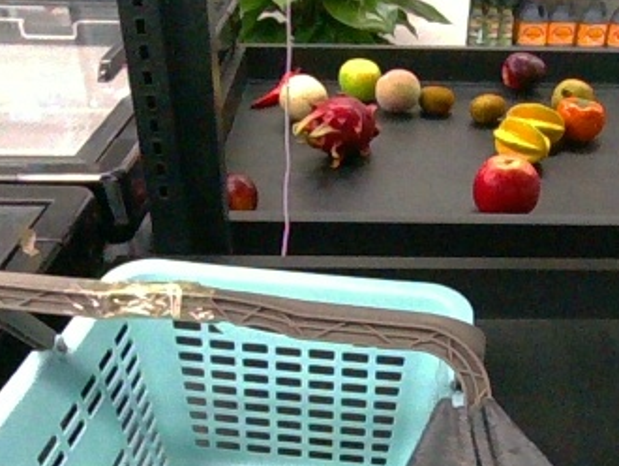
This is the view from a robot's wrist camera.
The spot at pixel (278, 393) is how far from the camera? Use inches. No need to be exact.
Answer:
I'd estimate 24 inches.
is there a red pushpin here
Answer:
no
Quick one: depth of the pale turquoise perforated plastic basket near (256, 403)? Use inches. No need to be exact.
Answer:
Somewhere near 25 inches.
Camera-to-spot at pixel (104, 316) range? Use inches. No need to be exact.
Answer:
It's 15 inches away.
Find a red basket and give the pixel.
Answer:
The camera can't see the red basket from here.
